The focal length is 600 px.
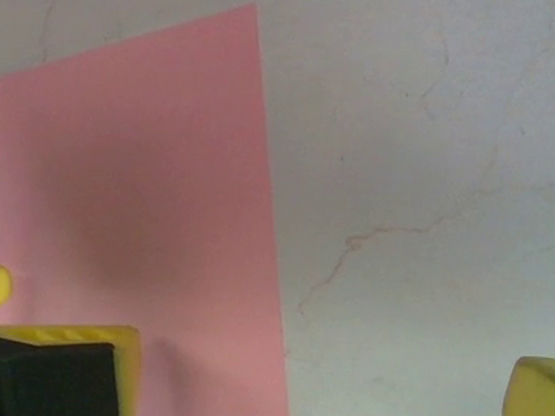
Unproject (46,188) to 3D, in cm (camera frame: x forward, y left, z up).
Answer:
(26.2, 10.4, 0.8)

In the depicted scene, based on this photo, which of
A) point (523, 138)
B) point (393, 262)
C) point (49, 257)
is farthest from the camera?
point (49, 257)

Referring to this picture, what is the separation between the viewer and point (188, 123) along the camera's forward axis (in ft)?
0.68

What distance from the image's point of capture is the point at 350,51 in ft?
0.55

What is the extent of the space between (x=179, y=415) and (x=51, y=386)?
0.08 meters

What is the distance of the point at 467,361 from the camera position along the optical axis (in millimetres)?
162

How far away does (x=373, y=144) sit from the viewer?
0.551 feet

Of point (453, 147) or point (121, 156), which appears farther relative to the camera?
point (121, 156)

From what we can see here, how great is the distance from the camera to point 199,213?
209 mm

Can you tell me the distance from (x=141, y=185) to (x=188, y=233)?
2.9 cm

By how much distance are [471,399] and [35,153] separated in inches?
7.96

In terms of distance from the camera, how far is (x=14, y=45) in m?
0.26

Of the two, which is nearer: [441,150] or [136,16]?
[441,150]

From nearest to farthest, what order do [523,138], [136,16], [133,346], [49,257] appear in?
[523,138] → [133,346] → [136,16] → [49,257]

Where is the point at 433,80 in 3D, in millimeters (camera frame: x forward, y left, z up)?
(156, -39, 33)

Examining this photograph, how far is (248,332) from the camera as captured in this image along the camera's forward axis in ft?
0.66

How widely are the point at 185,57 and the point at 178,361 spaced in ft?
0.36

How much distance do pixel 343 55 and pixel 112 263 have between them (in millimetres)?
129

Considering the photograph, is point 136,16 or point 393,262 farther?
point 136,16

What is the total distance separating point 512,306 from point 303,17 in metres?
0.10

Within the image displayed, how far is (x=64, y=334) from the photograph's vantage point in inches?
7.08

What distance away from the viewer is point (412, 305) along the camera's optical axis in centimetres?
16.8

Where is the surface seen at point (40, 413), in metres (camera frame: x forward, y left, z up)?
(0.154, 0.062, -0.054)
